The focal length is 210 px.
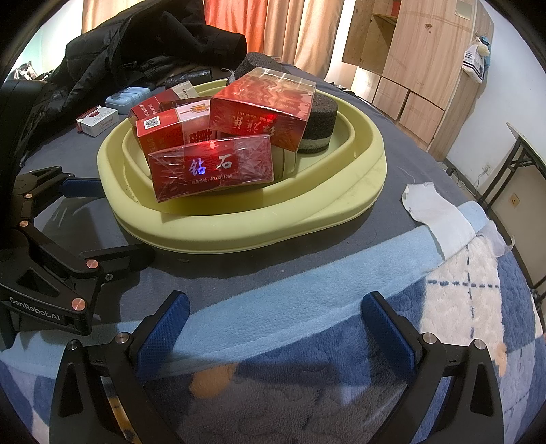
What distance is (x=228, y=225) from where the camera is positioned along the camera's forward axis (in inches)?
3.93

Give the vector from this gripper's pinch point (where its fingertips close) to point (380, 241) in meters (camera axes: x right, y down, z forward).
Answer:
(0.074, -0.030, 0.009)

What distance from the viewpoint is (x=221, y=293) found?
11.5cm

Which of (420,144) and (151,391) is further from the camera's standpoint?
(420,144)

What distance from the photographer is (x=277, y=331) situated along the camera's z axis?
0.10m

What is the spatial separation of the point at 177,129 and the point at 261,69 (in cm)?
8.7

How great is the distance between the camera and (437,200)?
16.2cm

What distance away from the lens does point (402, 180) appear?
0.592ft

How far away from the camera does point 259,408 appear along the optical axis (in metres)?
0.07

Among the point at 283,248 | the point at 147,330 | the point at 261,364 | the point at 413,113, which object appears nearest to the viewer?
the point at 147,330

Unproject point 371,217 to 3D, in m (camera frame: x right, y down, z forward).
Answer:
(0.074, -0.012, 0.150)

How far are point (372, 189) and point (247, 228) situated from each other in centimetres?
8.7

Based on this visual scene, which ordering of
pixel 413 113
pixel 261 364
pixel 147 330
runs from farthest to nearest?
pixel 413 113, pixel 261 364, pixel 147 330

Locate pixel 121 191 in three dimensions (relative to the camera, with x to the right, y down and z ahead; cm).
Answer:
(-9.6, -2.6, 10.5)

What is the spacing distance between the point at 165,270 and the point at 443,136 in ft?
6.01

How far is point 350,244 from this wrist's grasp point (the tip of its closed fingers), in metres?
0.06

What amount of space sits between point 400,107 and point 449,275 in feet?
5.86

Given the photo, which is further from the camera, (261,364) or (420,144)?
(420,144)

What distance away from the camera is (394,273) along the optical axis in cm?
11.9

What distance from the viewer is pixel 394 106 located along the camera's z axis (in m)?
1.31

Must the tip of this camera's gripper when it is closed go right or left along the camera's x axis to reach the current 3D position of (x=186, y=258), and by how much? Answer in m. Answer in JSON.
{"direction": "left", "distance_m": 0.058}

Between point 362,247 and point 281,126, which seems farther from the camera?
point 362,247

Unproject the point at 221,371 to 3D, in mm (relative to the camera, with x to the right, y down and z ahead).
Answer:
(-26, 67, 84)

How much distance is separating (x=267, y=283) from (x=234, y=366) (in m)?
0.05

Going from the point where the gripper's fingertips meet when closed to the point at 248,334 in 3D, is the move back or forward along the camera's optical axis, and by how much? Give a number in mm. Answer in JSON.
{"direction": "back", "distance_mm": 32}

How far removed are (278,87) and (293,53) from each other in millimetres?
2045

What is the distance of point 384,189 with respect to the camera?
0.557ft
